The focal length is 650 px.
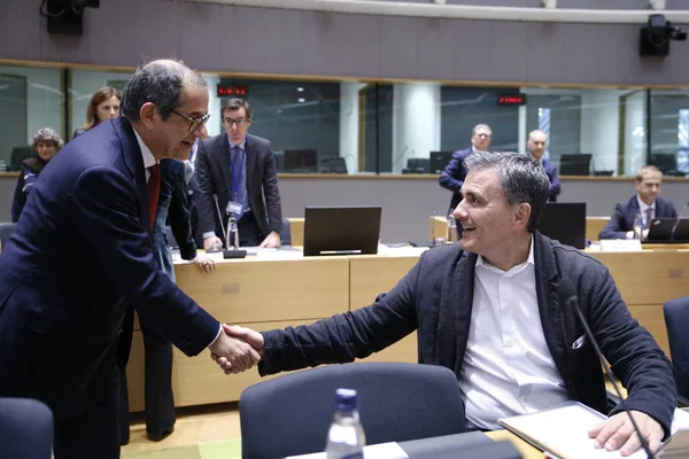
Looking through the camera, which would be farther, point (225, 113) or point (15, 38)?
point (15, 38)

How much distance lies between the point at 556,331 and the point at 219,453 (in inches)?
75.6

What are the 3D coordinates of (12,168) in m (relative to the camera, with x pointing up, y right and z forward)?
(0.67, -3.65, 7.09)

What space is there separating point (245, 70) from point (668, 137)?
220 inches

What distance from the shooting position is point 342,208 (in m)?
3.43

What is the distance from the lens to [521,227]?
1.82m

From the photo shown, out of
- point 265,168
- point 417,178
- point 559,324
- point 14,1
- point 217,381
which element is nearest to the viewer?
point 559,324

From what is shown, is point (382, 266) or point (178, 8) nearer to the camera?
point (382, 266)

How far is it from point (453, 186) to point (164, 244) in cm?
338

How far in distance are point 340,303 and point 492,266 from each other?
5.98 ft

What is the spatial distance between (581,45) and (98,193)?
304 inches

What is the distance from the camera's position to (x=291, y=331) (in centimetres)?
180

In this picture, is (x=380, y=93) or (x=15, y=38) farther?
(x=380, y=93)

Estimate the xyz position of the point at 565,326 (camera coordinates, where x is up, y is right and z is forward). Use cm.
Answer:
(-25, 57, 168)

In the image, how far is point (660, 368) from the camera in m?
1.52

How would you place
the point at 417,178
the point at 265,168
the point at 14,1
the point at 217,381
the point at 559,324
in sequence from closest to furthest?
the point at 559,324 → the point at 217,381 → the point at 265,168 → the point at 14,1 → the point at 417,178

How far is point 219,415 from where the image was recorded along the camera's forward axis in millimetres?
3486

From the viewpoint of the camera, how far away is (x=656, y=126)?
8523 mm

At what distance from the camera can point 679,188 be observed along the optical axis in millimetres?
8445

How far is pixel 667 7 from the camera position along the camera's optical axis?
314 inches

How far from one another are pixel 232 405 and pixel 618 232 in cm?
315

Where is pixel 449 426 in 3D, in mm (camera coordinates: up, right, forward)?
(-433, 231, 1422)

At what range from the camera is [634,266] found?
387cm
